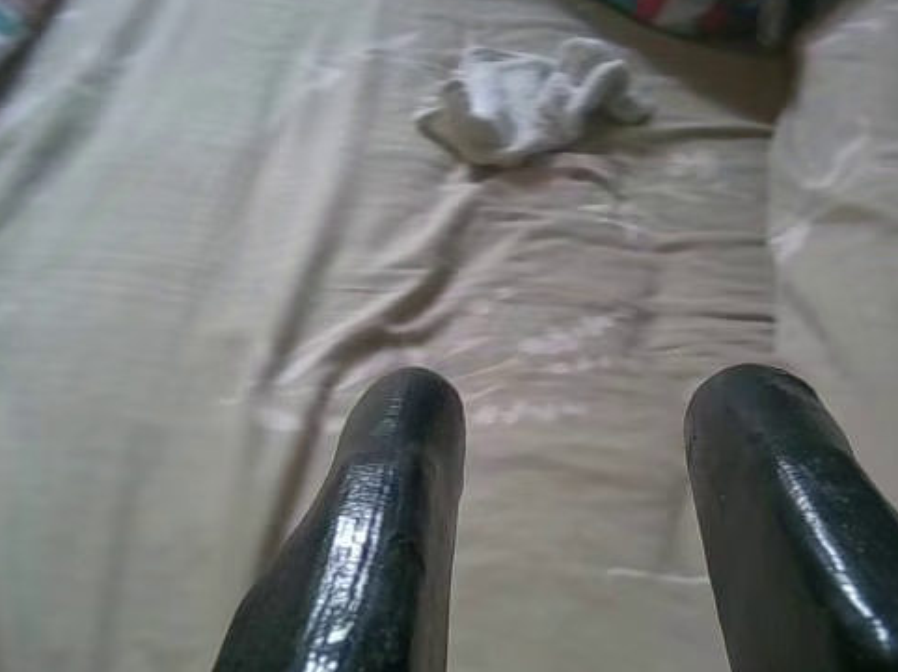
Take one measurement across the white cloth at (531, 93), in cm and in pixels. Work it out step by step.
True span ≈ 18.5 cm
Edge pixels: (422, 130), (627, 61)
Span in the image = √((627 − 422)² + (130 − 61)²) = 216 px
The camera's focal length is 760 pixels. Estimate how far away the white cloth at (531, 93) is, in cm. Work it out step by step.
Distance = focal length × true span / span in the image = 760 × 18.5 / 216 = 65.1 cm
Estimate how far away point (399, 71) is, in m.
0.681
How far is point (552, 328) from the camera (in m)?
0.496
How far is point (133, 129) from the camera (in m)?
0.605
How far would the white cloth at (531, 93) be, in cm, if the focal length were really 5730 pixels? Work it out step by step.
Distance = focal length × true span / span in the image = 5730 × 18.5 / 216 = 490.8 cm
